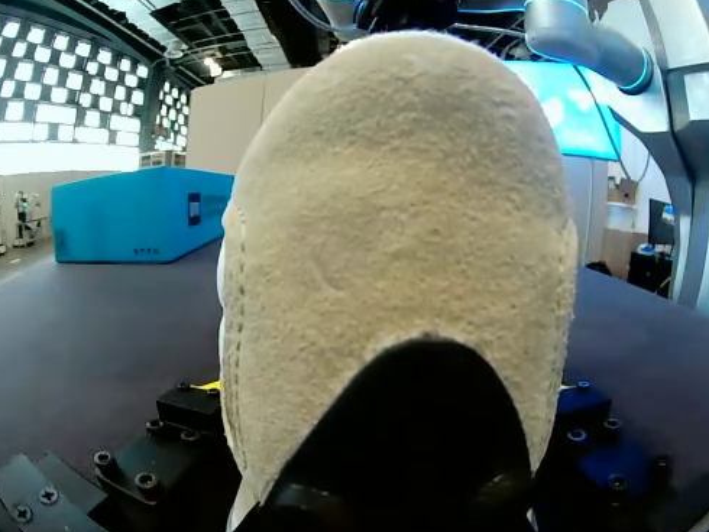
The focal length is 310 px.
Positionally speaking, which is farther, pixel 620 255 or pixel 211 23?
pixel 211 23

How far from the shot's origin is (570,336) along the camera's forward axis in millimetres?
188

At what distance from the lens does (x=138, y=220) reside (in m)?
0.37

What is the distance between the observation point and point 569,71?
48.73 inches

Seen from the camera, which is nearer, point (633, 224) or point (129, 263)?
point (129, 263)

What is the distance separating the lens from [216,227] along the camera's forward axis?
1.936 ft

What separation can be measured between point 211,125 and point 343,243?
9.133ft

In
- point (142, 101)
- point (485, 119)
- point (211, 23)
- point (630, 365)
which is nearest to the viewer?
point (485, 119)

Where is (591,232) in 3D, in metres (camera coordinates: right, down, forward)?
(2.121, -0.294, 2.149)

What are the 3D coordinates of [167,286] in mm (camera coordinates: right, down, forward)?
(-211, 25, 297)

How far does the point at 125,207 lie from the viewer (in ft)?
1.20

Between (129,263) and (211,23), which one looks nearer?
(129,263)

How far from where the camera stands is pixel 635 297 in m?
0.25

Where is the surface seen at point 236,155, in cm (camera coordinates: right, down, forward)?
(-99.5, -90.0, 229.2)

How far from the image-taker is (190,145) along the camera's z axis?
2306 millimetres

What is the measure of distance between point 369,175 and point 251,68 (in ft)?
22.75

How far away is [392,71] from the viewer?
2.06 inches

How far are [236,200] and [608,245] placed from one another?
3.11 meters

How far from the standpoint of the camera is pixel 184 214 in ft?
1.44

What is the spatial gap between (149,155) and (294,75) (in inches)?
106.13

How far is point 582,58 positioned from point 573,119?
1.45 m

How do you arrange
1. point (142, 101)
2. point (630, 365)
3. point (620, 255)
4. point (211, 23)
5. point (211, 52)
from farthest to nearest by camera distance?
1. point (211, 52)
2. point (142, 101)
3. point (211, 23)
4. point (620, 255)
5. point (630, 365)

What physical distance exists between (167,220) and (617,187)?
3.37 meters
